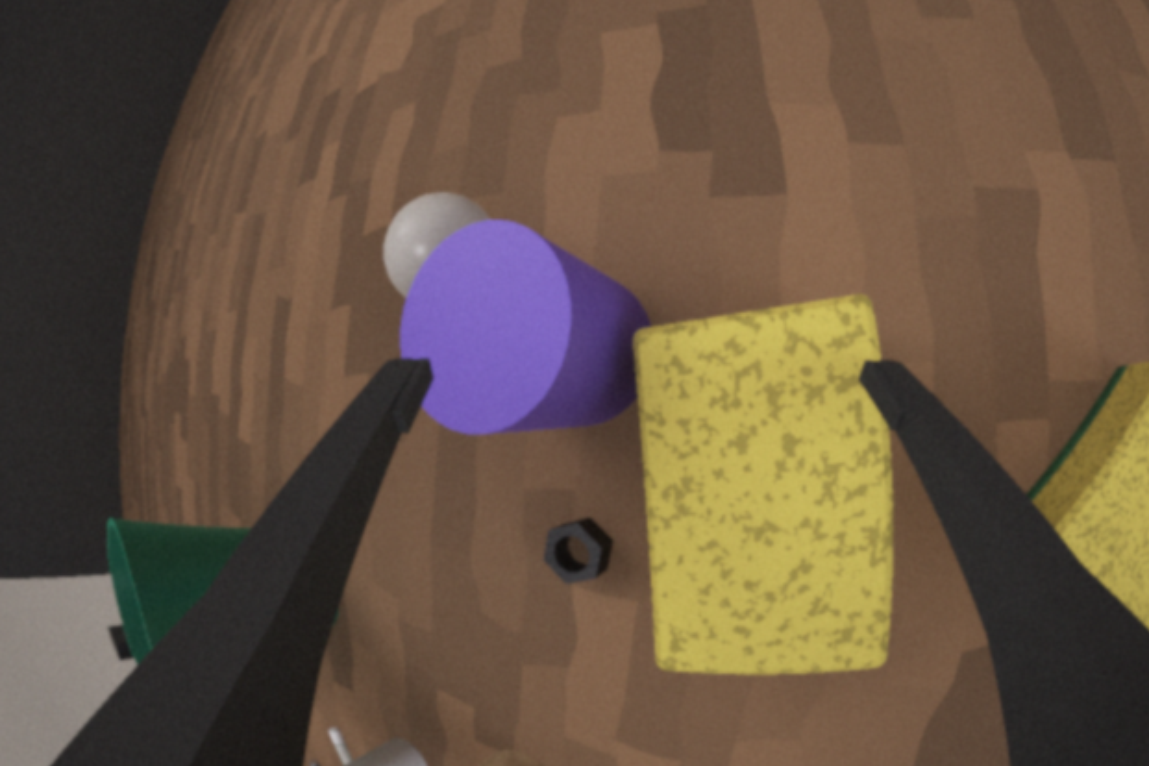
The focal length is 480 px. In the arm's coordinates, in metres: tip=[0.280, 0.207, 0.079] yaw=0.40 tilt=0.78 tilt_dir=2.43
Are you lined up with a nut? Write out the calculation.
Nut: at (565, 557)
Where the gripper would land if lowered straight down: (685, 376)
Offset right in the picture ~ -0.048 m
Offset up in the picture ~ -0.059 m
Picture right, in the arm's axes = (cos(yaw), sin(yaw)) = (cos(0.40), sin(0.40)) = (0.921, 0.389)
Picture up, in the arm's axes = (-sin(yaw), cos(yaw)) = (-0.389, 0.921)
Move = offset right * picture right + offset up * picture up = -0.048 * (0.921, 0.389) + (-0.059) * (-0.389, 0.921) = (-0.021, -0.073) m
New position = tip + move = (0.280, 0.207) + (-0.021, -0.073) = (0.259, 0.134) m
Distance to move = sqrt((-0.021)**2 + (-0.073)**2) = 0.076 m
Lined up (within 0.02 m)? 0.076 >= 0.02, so no
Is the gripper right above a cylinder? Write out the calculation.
Cylinder: at (520, 333)
Where the gripper would land if lowered straight down: (685, 376)
Offset right in the picture ~ -0.031 m
Offset up in the picture ~ 0.009 m
Picture right, in the arm's axes = (cos(yaw), sin(yaw)) = (cos(0.40), sin(0.40)) = (0.921, 0.389)
Picture up, in the arm's axes = (-sin(yaw), cos(yaw)) = (-0.389, 0.921)
Move = offset right * picture right + offset up * picture up = -0.031 * (0.921, 0.389) + 0.009 * (-0.389, 0.921) = (-0.032, -0.004) m
New position = tip + move = (0.280, 0.207) + (-0.032, -0.004) = (0.248, 0.203) m
Distance to move = sqrt((-0.032)**2 + (-0.004)**2) = 0.032 m
Lined up (within 0.02 m)? 0.032 >= 0.02, so no
